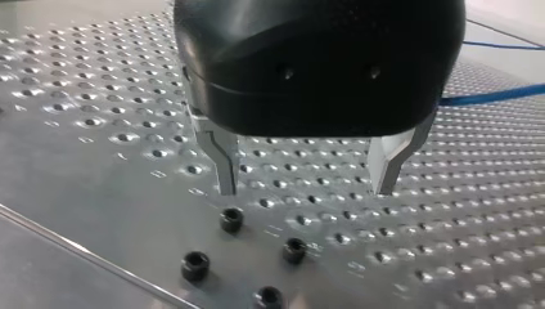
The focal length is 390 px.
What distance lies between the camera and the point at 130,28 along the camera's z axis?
0.34 meters

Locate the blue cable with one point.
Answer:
[495,97]

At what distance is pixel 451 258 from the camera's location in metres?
0.20

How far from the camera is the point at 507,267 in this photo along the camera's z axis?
0.666 feet

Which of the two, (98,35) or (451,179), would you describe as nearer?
(451,179)

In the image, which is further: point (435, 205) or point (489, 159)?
point (489, 159)

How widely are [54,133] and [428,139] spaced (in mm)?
267

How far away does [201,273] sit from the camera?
0.14m

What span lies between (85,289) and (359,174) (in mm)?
163

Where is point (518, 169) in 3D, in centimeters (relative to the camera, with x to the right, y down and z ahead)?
(20.0, 0.2, 32.4)

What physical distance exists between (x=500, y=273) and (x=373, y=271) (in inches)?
2.98

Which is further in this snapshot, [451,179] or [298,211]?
[451,179]

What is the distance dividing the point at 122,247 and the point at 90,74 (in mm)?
149

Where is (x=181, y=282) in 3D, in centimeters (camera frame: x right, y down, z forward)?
(-3.3, 4.0, 13.7)

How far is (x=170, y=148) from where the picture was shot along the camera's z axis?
0.20 metres

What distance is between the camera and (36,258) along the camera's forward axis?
128mm

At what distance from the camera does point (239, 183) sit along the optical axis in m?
0.20

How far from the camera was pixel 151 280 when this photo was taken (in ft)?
0.44
